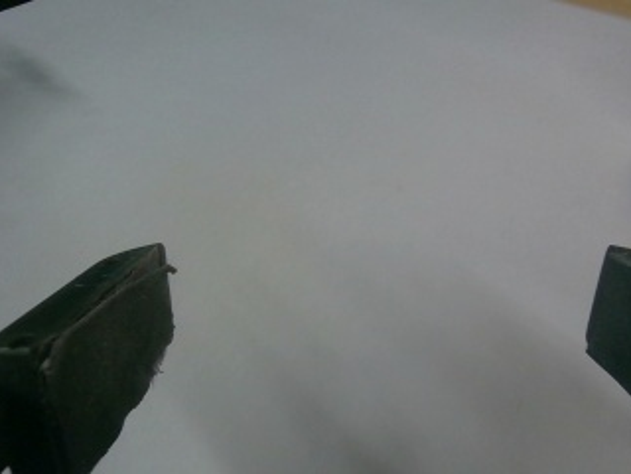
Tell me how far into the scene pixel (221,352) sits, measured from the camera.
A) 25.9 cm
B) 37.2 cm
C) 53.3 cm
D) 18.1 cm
D)
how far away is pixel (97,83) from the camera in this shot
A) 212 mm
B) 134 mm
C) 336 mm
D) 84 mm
C)
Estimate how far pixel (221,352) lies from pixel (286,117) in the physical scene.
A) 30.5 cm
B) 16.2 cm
B)
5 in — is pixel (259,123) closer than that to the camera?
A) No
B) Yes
A)
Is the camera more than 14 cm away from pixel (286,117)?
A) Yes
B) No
A)
